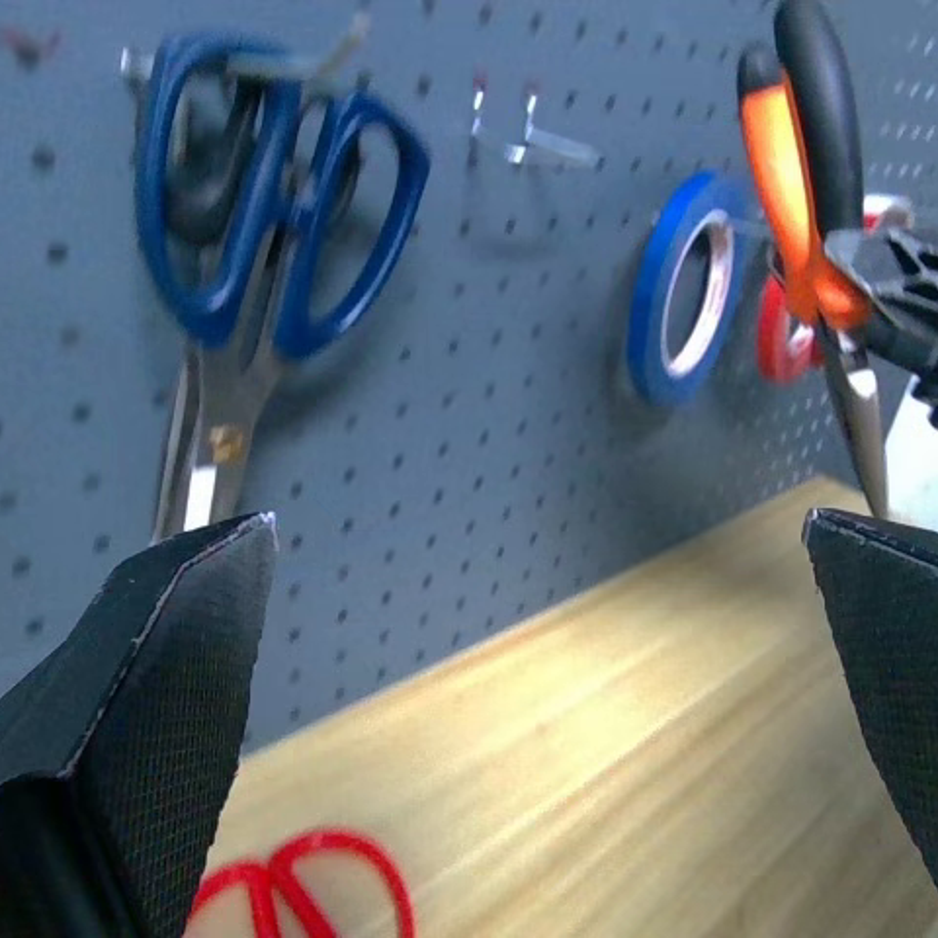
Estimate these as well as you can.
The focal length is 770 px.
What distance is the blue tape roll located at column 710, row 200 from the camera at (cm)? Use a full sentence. The range from the camera to the blue tape roll located at column 710, row 200 is 36.3 centimetres.
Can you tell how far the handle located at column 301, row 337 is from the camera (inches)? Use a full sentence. The handle located at column 301, row 337 is at a depth of 8.9 inches.
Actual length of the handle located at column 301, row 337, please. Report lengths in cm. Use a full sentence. Based on the photo, the length of the handle located at column 301, row 337 is estimated at 7.3 centimetres.
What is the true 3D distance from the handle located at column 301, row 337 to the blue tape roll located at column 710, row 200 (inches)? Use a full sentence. A straight line from the handle located at column 301, row 337 to the blue tape roll located at column 710, row 200 would be 9.1 inches long.
